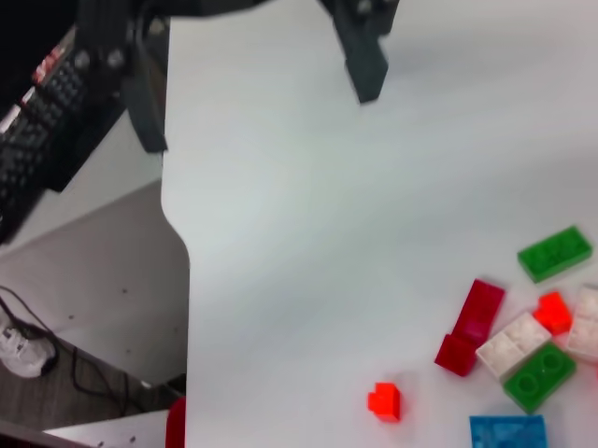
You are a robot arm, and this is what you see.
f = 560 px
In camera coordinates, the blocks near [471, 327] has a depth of 0.278 m.
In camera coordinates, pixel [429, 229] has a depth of 0.321 m.
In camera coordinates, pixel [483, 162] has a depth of 0.331 m.
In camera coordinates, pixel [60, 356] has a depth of 1.307 m.
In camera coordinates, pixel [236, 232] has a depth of 0.367 m.
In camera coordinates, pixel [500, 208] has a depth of 0.313 m.
